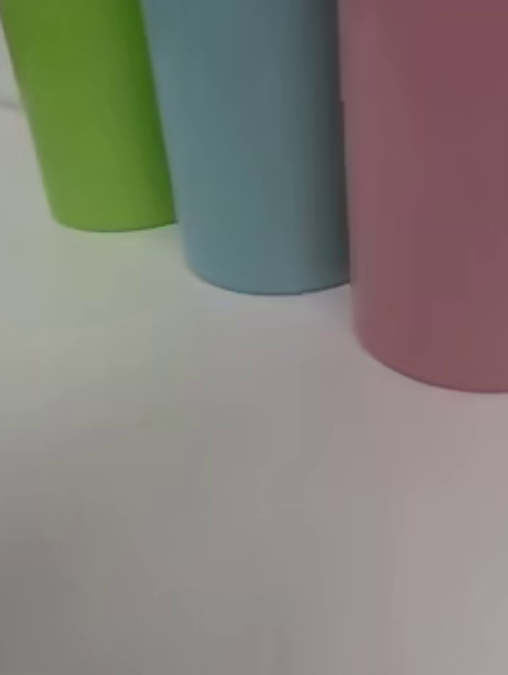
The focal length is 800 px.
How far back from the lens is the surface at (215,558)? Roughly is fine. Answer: About 13 inches from the camera.
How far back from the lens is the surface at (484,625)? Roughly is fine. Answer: About 12 inches from the camera.
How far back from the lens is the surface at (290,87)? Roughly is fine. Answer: About 18 inches from the camera.
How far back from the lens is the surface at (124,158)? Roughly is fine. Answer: About 24 inches from the camera.
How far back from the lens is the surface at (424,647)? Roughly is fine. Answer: About 11 inches from the camera.
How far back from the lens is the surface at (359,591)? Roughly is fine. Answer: About 12 inches from the camera.
